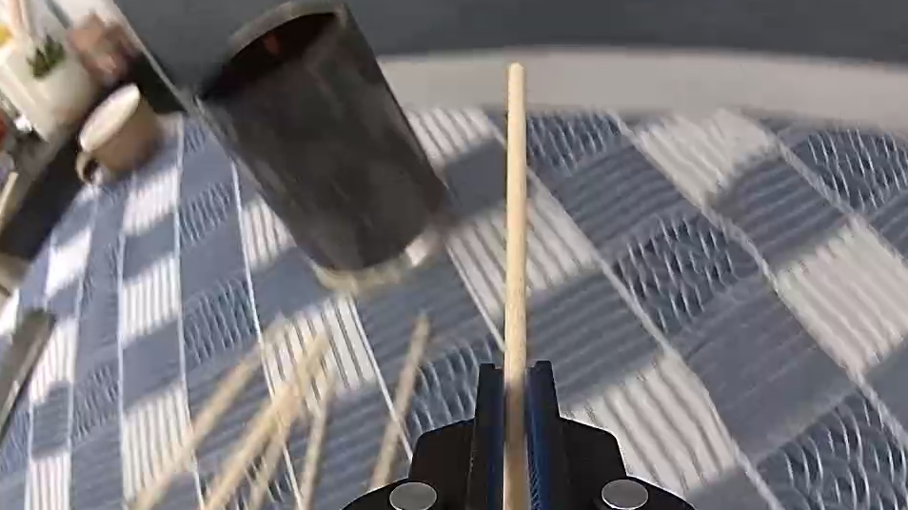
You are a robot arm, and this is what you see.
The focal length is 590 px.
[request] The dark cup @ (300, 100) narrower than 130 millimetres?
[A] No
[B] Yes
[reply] B
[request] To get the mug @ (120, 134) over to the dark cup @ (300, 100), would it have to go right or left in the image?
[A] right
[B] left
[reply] A
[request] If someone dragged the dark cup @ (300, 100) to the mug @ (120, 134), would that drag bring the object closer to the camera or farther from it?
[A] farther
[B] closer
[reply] A
